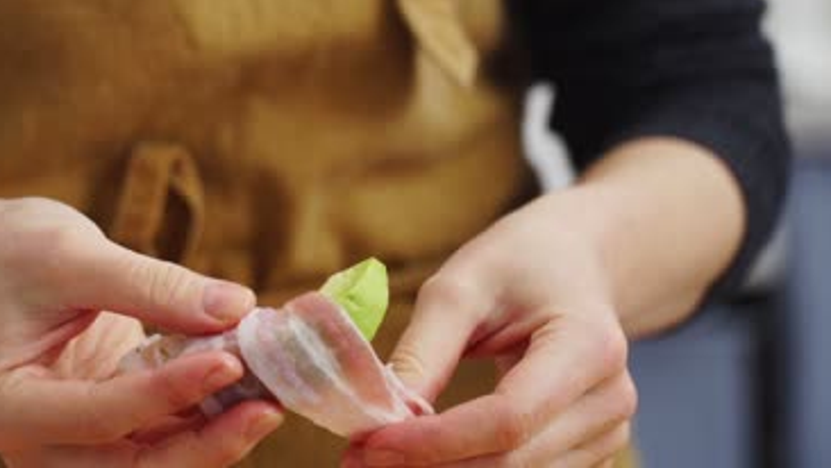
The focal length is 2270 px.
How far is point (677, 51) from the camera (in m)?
1.063
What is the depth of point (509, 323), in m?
0.854
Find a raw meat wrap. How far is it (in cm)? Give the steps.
Pixel: (300, 366)
Edge pixels: (148, 339), (427, 403)
Size in pixels = sqrt((427 - 148)^2 + (403 - 339)^2) = 286 px
True size ≈ 9.5 cm
Depth = focal length * true size / size in pixels = 2270 * 9.5 / 286 = 75.4 cm
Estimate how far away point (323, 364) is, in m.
0.748
